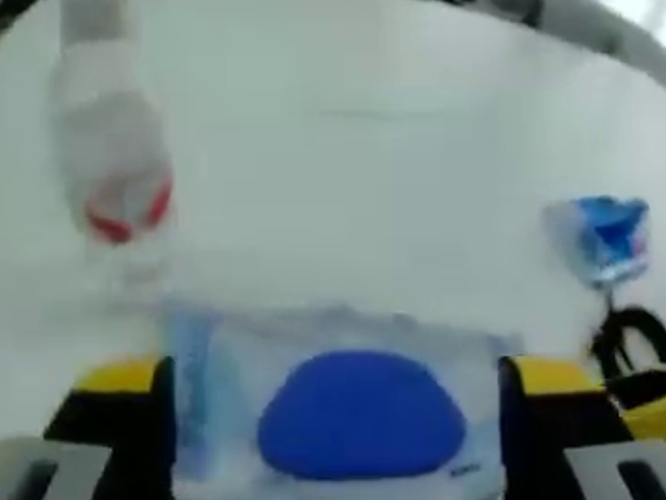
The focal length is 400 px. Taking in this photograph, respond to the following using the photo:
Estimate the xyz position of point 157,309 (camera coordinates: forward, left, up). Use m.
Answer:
(0.219, 0.102, -0.037)

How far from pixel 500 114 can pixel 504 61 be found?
28.2cm

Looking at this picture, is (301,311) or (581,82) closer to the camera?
(301,311)

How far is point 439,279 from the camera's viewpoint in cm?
28.3

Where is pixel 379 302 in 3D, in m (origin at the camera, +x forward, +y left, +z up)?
(0.259, -0.030, -0.034)

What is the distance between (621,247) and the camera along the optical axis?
1.125ft

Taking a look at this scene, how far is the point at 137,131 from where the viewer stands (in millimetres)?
143

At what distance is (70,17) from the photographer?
99 millimetres

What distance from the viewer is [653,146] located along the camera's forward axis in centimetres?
62.7

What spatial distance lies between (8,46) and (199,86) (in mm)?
323

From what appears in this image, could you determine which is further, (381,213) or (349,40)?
(349,40)

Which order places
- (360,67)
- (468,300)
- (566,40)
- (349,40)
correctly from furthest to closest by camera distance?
(566,40)
(349,40)
(360,67)
(468,300)

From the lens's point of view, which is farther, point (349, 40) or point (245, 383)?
point (349, 40)

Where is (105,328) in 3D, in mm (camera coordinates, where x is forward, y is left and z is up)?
(202, 130, -49)

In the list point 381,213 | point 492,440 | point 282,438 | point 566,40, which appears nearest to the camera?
point 282,438

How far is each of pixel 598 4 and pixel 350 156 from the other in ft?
9.153

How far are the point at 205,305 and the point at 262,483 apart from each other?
0.109 metres

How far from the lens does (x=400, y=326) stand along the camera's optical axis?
233mm

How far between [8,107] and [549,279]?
0.543 metres

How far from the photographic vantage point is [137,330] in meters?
0.208

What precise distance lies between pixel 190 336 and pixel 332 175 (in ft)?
0.626

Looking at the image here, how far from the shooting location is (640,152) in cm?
57.6

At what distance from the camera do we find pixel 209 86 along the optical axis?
0.382 m
